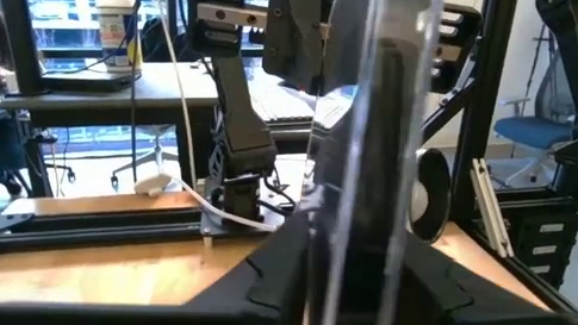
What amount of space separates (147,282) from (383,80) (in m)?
0.49

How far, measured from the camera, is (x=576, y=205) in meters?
0.68

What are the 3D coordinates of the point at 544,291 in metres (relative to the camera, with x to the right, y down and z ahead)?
(0.324, 0.163, 0.484)

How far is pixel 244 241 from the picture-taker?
0.58 meters

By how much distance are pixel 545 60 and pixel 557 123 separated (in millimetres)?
476

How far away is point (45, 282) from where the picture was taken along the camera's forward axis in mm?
486

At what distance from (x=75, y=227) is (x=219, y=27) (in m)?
0.47

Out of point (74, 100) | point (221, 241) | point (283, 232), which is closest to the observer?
point (283, 232)

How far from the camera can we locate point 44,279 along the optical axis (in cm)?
49.4

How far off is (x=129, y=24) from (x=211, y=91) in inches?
19.31

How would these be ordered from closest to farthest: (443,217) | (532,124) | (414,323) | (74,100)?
(414,323) → (443,217) → (74,100) → (532,124)

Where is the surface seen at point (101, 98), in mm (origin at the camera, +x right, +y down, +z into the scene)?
(-400, -138, 823)

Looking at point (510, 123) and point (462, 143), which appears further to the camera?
point (510, 123)

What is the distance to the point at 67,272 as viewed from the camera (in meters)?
0.51

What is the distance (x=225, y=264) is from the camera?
0.53 m

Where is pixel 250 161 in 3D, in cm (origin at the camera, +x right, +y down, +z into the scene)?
(-5.4, -0.2, 55.0)

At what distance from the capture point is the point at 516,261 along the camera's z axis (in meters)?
0.55

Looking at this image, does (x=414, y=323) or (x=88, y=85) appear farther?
(x=88, y=85)

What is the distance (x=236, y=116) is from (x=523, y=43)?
3.05m

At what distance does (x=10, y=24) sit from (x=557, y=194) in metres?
1.12

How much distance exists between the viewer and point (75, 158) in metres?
2.66

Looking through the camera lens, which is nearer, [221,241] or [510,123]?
[221,241]

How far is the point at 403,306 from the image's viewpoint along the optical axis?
68 millimetres
